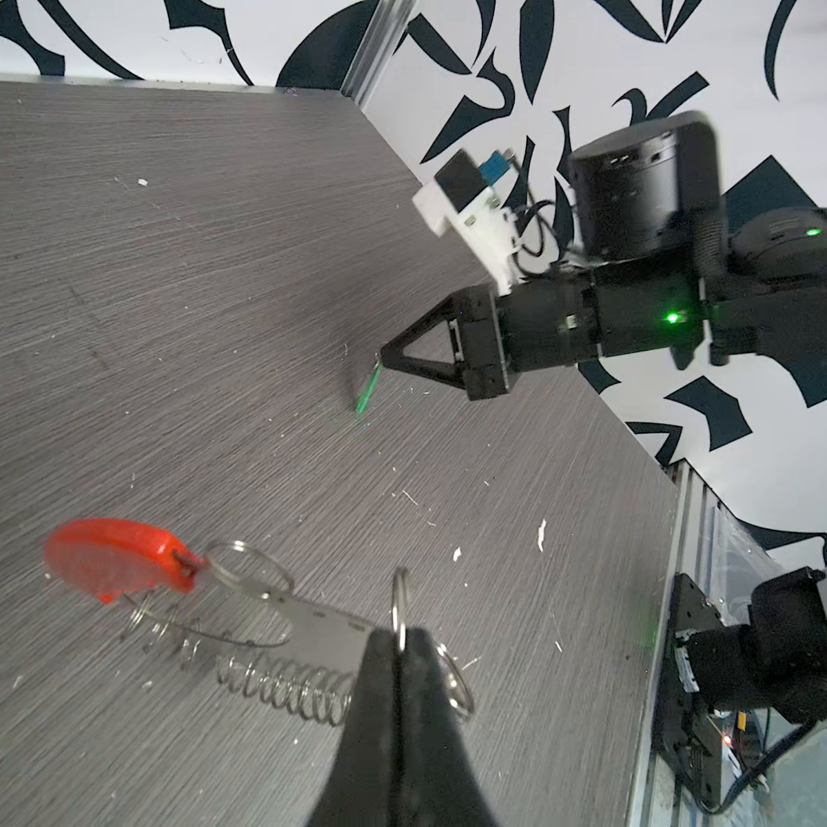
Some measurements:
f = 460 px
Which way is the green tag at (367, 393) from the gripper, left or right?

Left

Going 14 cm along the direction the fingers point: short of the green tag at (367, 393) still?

Yes

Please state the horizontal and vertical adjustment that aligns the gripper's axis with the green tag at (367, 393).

2.0 cm left, 9.3 cm down

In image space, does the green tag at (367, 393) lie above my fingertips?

Yes

